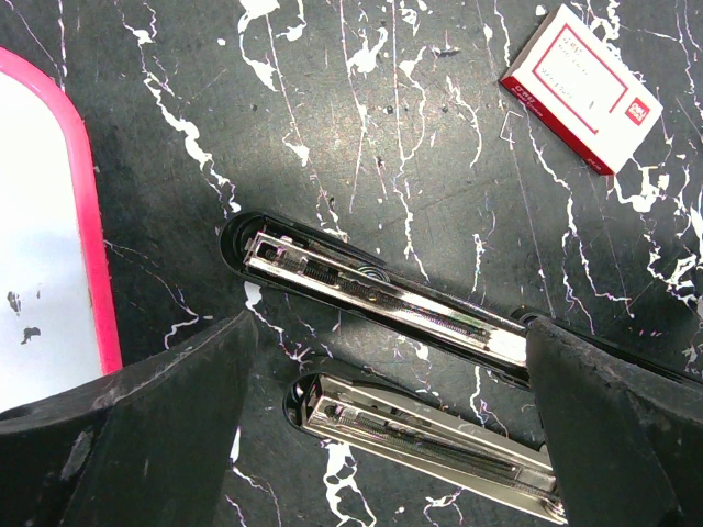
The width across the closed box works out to 1.6 in.
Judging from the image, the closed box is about 2.7 in long.
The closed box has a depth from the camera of 8.2 in.
